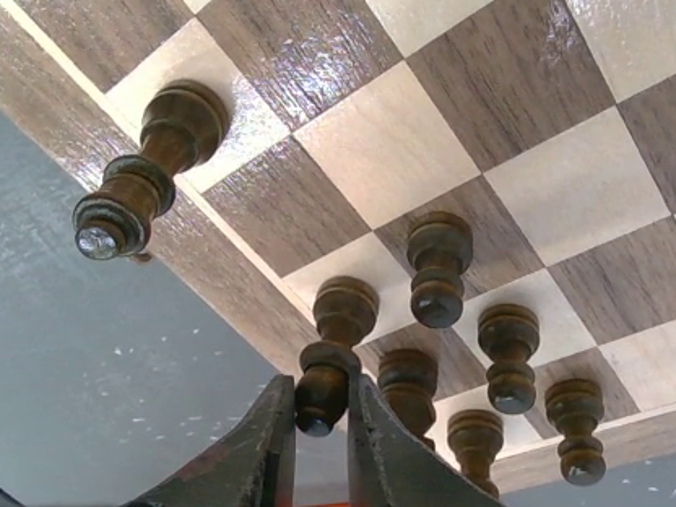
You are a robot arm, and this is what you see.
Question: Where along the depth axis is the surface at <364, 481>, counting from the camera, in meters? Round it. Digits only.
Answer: 0.09

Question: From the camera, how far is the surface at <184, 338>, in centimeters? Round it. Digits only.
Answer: 23

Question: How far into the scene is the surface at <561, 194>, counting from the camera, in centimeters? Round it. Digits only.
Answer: 14

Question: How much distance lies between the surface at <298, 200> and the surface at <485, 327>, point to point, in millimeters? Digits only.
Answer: 57

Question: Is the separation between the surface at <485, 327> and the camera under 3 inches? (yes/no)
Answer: No.

